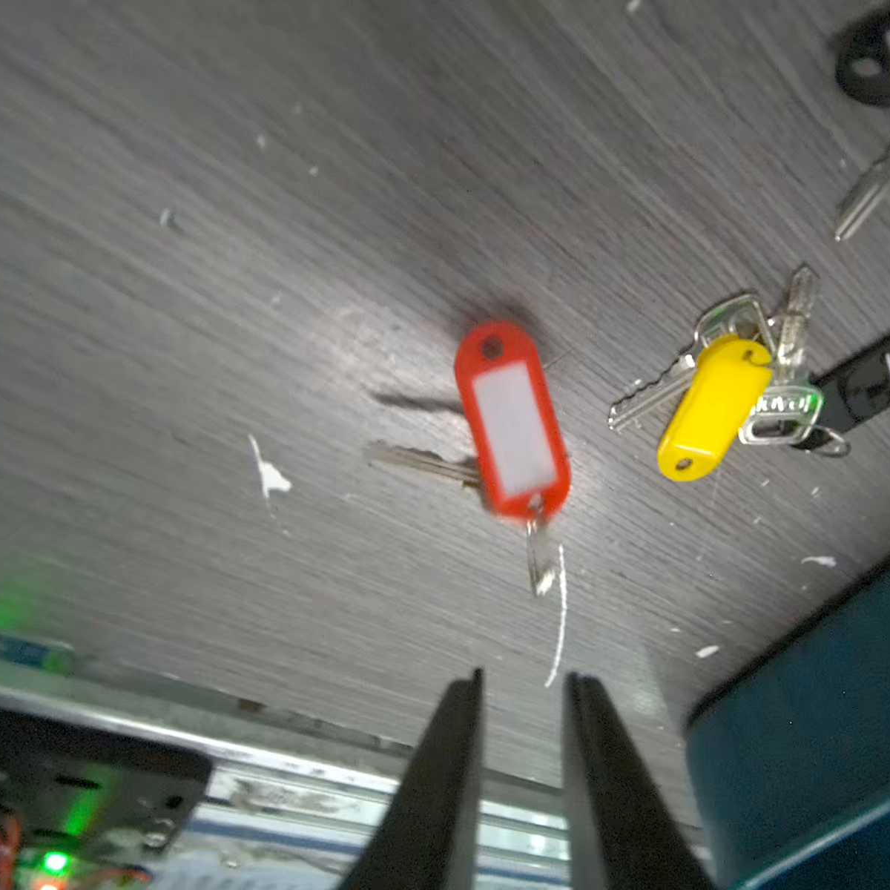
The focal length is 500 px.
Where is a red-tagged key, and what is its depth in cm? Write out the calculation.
Location: (524, 468)
Opposite edges: (472, 432), (553, 411)
Apparent span = √((553 - 472)² + (432 - 411)²) = 84 px
Actual span ≈ 2.1 cm
Distance from the camera = focal length × actual span / apparent span = 500 × 2.1 / 84 = 12.5 cm
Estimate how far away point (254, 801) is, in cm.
22.1
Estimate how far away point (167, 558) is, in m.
0.157
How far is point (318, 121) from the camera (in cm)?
10.7
